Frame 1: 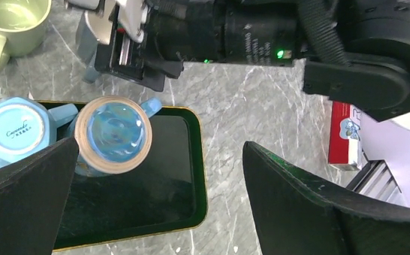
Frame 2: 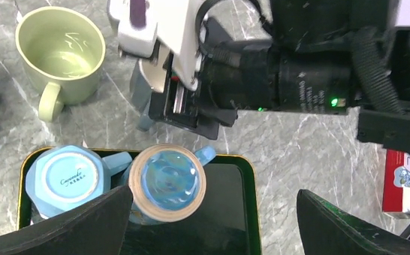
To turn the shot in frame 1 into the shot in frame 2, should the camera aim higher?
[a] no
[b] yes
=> [b] yes
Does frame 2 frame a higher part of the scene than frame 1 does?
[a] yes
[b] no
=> [a] yes
